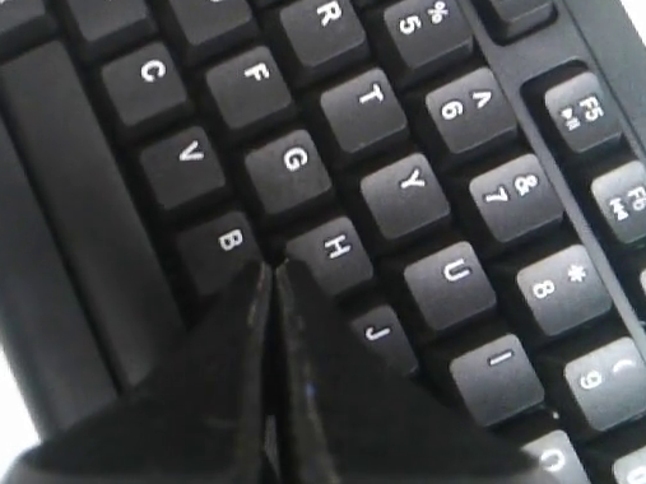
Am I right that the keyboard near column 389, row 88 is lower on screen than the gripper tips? No.
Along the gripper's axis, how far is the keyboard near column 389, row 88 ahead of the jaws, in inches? 0.9 inches.
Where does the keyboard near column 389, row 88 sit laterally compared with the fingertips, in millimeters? 24 millimeters right.
